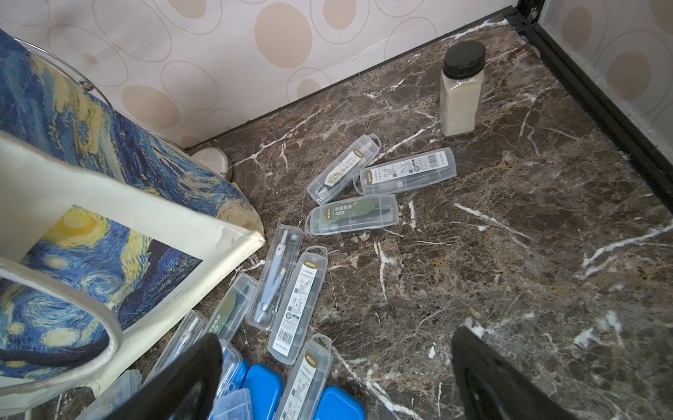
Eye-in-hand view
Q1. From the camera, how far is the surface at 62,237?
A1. Approx. 21.9cm

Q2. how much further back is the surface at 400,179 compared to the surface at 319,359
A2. Approx. 6.3cm

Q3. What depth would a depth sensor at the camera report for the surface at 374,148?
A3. Approx. 36.4cm

